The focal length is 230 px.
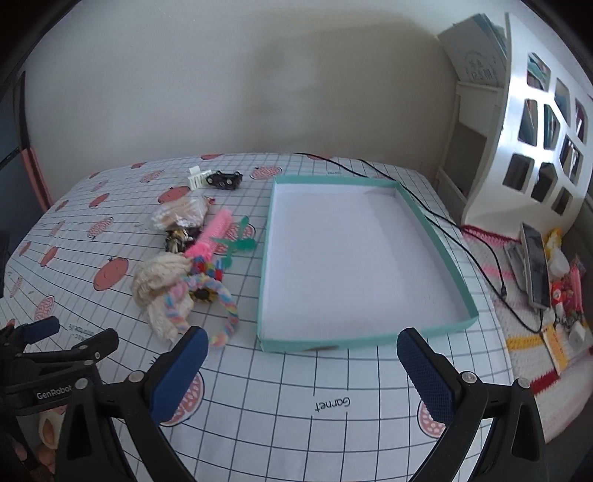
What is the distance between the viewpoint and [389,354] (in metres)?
0.20

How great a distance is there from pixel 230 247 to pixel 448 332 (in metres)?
0.27

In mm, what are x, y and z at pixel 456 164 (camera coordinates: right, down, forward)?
(453, -282, 508)

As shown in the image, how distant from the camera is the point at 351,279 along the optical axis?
0.26 m

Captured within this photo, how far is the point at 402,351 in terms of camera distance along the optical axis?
98mm

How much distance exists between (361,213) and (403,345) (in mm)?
285

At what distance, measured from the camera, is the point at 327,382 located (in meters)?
0.18

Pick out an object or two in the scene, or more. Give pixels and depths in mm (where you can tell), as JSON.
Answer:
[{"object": "phone", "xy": [535, 267]}, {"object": "white lattice shelf", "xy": [526, 122]}, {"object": "knitted mat", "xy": [526, 356]}, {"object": "shallow teal box", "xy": [440, 244], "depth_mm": 268}, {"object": "black cable", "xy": [475, 259]}]

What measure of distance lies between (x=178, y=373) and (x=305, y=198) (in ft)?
1.13

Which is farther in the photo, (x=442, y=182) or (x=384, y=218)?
(x=442, y=182)

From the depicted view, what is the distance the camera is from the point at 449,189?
0.48m

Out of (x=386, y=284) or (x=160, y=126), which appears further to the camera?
(x=160, y=126)

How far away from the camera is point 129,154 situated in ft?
2.03

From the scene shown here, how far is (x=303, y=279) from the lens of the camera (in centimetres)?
25.8

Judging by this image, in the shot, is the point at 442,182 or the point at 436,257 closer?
the point at 436,257

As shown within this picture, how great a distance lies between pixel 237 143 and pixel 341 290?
22.49 inches

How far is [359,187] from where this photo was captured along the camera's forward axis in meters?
0.39

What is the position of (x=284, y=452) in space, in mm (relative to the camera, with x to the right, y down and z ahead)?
(-13, 153, 134)
